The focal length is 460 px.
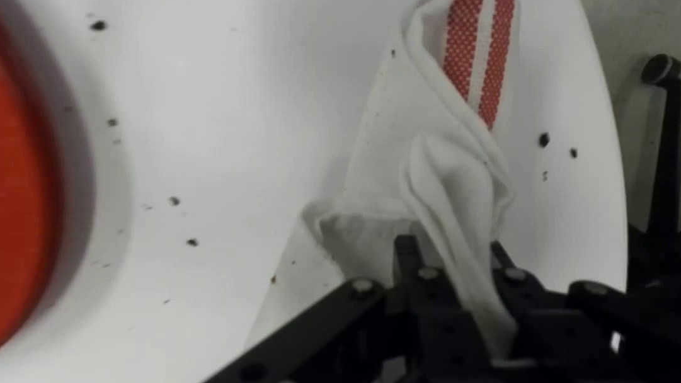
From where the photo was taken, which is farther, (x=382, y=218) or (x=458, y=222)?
(x=382, y=218)

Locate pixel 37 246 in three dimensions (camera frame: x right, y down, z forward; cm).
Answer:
(-13.6, 2.5, 21.3)

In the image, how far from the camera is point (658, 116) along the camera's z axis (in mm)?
983

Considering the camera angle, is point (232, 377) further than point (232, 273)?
No

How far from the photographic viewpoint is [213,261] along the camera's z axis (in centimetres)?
25.0

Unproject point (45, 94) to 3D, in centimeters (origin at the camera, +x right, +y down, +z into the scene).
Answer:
(-13.4, -4.4, 21.6)

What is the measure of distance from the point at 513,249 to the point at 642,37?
3.019 feet

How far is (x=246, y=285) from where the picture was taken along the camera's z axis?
0.255m

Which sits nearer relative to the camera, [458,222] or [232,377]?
[232,377]

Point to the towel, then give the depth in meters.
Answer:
[452,183], 0.145 meters

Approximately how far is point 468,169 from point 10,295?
0.726 feet

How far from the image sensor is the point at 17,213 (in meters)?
0.208

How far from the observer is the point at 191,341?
0.267 m

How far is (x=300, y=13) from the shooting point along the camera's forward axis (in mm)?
207

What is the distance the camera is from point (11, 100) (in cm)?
18.6

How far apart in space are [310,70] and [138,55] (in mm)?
77

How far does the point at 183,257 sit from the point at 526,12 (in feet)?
0.682

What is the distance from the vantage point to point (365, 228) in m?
0.166
